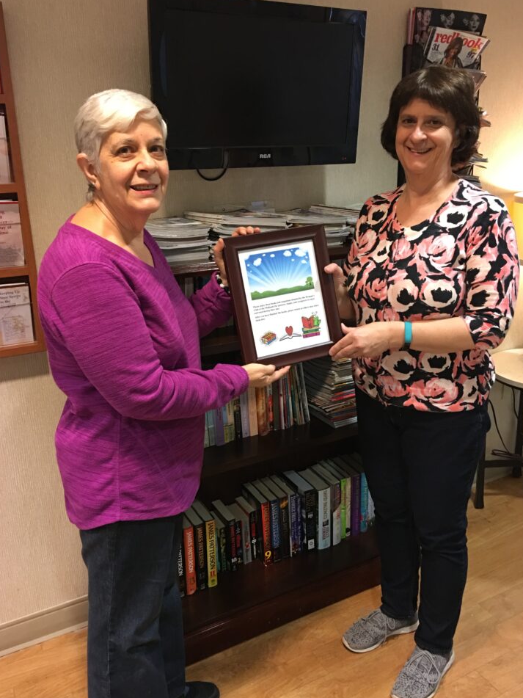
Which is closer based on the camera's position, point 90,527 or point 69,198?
point 90,527

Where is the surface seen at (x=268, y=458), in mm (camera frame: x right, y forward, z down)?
(20, 1873, 332)

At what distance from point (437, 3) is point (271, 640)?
7.21ft

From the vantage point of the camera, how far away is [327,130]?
1890mm

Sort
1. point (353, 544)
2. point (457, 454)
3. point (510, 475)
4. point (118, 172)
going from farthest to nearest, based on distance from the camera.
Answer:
point (510, 475)
point (353, 544)
point (457, 454)
point (118, 172)

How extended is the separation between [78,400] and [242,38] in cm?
108

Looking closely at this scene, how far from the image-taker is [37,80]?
5.25 ft

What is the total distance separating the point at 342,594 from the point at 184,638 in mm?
577

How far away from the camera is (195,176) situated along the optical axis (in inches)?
73.4

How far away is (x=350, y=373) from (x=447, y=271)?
2.14 ft

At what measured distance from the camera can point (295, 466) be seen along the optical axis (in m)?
2.28

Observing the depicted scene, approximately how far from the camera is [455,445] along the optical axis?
1.57m

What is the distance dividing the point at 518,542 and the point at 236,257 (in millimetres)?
1704

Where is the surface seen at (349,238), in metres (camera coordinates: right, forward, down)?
(0.27, 1.88, -0.33)

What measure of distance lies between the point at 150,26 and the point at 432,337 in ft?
3.46

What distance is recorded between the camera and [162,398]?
48.3 inches

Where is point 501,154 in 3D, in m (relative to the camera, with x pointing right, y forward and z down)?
(0.96, 2.47, -0.78)

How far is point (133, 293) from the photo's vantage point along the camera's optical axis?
1198mm

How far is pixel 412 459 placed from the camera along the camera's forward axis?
1.63 m

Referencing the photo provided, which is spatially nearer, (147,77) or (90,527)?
(90,527)

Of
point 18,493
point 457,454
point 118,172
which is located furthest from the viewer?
point 18,493

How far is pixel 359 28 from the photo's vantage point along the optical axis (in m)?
1.84
